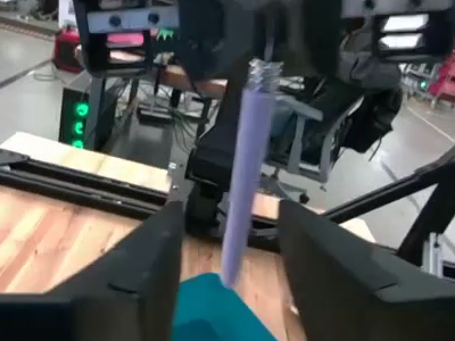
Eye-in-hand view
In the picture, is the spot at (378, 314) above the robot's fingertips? No.
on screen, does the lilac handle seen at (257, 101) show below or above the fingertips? In the image, the lilac handle seen at (257, 101) is above the fingertips.
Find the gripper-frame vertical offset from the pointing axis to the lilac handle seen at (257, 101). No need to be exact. You'd move 3 centimetres up.
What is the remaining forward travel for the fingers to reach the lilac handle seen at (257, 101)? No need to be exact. 3 centimetres.
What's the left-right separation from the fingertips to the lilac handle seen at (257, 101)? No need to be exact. Right by 1 centimetre.
